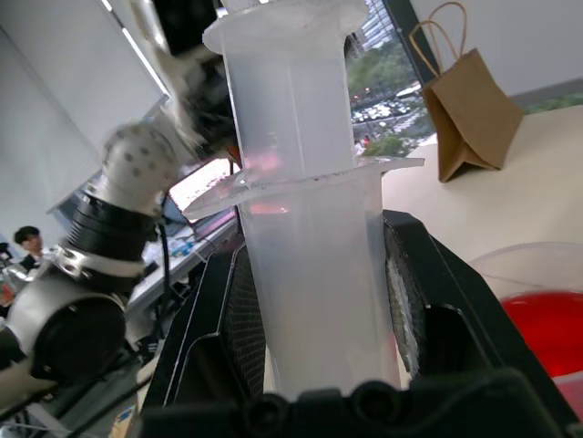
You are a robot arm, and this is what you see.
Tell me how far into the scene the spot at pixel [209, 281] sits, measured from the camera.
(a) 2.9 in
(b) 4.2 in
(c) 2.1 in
a
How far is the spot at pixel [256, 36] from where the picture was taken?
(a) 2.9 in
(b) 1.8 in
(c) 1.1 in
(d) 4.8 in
a
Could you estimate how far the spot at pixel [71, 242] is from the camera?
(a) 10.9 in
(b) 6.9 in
a
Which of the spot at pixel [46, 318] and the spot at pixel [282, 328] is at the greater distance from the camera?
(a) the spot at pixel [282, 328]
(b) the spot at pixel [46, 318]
b
